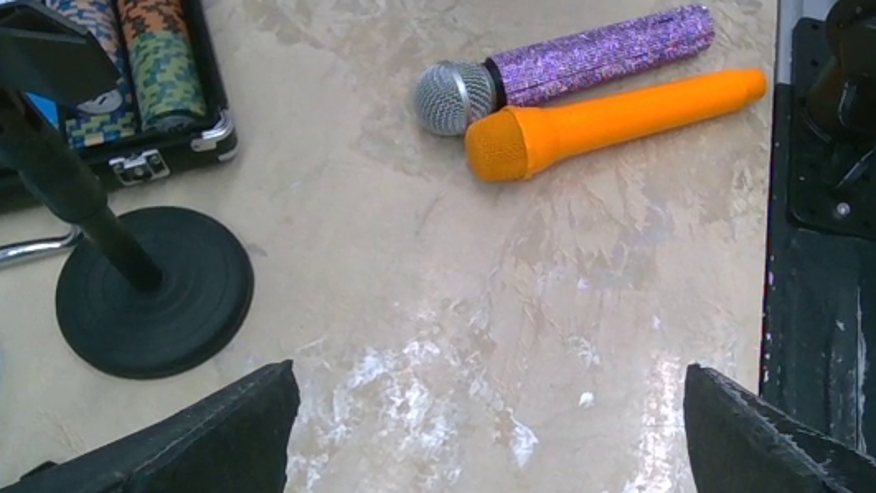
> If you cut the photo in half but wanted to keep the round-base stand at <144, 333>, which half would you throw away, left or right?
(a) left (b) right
b
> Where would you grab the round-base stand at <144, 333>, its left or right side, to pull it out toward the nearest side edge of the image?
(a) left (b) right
a
